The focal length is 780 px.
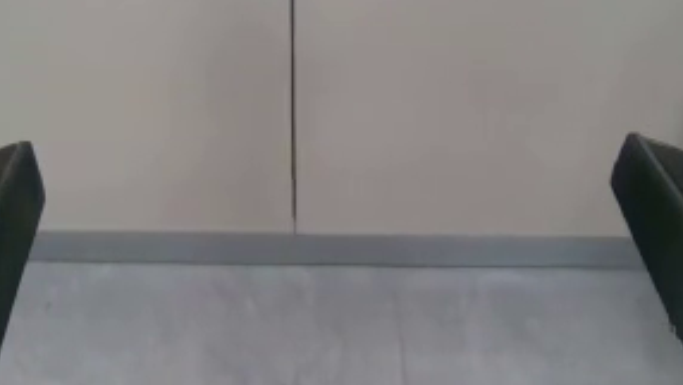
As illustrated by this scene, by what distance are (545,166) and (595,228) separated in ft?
0.386

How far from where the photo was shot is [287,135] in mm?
783

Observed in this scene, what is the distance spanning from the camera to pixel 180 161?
0.803 m

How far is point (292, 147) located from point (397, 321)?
0.893ft

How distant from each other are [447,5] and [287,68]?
0.156m

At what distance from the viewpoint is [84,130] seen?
0.768 metres

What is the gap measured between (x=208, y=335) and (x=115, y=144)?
0.857ft

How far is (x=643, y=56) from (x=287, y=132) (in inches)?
13.43

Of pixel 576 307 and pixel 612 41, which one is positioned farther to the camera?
pixel 576 307

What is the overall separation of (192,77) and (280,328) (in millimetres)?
338

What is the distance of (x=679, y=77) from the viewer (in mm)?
747

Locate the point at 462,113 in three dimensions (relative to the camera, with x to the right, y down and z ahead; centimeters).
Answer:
(11.6, -7.7, 77.0)

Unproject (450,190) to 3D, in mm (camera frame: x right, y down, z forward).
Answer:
(114, -2, 842)

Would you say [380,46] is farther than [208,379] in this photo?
No

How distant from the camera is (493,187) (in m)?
0.840

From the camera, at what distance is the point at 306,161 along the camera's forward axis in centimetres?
80.9

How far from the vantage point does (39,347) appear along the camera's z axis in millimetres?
879

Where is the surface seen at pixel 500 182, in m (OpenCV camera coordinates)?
(0.167, -0.010, 0.838)

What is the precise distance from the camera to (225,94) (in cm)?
74.5

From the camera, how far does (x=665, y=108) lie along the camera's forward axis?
773 millimetres
